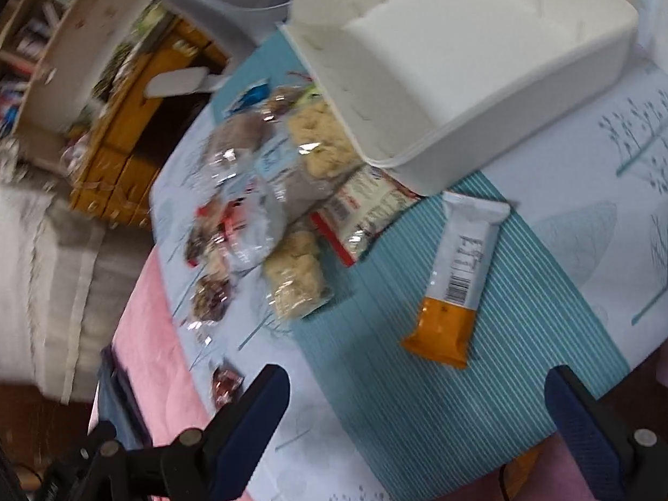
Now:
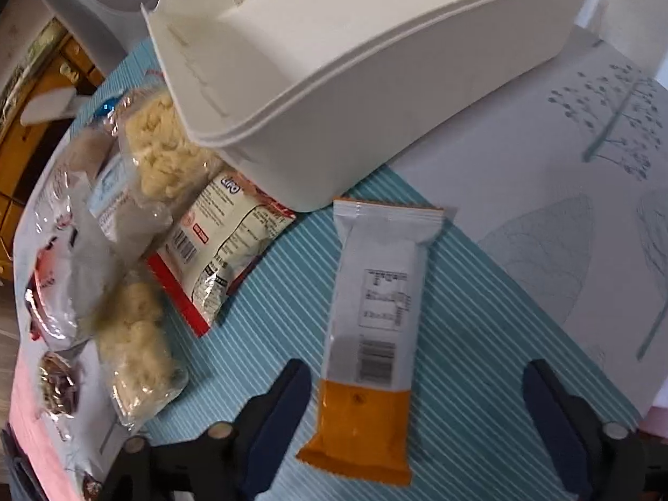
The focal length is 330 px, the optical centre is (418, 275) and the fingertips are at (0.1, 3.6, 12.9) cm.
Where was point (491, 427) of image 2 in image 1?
[522, 345]
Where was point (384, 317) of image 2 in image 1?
[466, 264]
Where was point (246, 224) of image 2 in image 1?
[386, 200]
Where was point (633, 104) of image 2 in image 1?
out of view
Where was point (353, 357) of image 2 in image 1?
[445, 285]
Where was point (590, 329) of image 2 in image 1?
[598, 294]
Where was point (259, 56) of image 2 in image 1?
[386, 72]
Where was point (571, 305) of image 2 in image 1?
[588, 276]
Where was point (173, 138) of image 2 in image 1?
[331, 137]
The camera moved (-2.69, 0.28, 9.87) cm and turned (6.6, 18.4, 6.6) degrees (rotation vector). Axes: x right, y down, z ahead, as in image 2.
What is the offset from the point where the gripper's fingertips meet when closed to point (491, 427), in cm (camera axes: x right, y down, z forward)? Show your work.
Match in image 1: (522, 345)
Lens distortion: noticeable, but triangulation still works here
With the camera's turn undone = (522, 345) rotated by (-6.6, -18.4, -6.6) degrees = (424, 375)
Disparity in x = 424 - 491 = -67 px
Pixels from centre = 424 - 418 = 6 px
Depth = (focal length · move right - pixels from centre · move ahead) / disparity = (330 · (-2.69) - 6 · 9.87) / (-67) = (-887.7 - 59.22) / (-67) = -946.92 / (-67) = 14.1 cm
Right of the camera ≈ 3.4 cm
Down from the camera ≈ 7.2 cm
From the fingertips = (right, down, depth) - fingertips = (3.4, 7.2, 14.1) - (0.1, 3.6, 12.9) = (3.3, 3.6, 1.2) cm
Is that point where the fingertips would close? no
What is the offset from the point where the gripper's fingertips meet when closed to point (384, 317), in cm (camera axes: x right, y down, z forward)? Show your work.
Match in image 1: (466, 264)
Lens distortion: small
With the camera's turn undone = (466, 264) rotated by (-6.6, -18.4, -6.6) degrees = (360, 303)
Disparity in x = 360 - 384 = -24 px
Pixels from centre = 360 - 418 = -58 px
Depth = (focal length · move right - pixels from centre · move ahead) / disparity = (330 · (-2.69) - (-58) · 9.87) / (-24) = (-887.7 - (-572.46)) / (-24) = -315.24 / (-24) = 13.1 cm
Right of the camera = (x - centre x) · depth / focal length = (384 - 418) · 13.1 / 330 = -1.3 cm
Down from the camera = (y - centre y) · depth / focal length = (317 - 275) · 13.1 / 330 = 1.7 cm
From the fingertips = (right, down, depth) - fingertips = (-1.3, 1.7, 13.1) - (0.1, 3.6, 12.9) = (-1.4, -1.9, 0.2) cm
Is that point where the fingertips would close? maybe
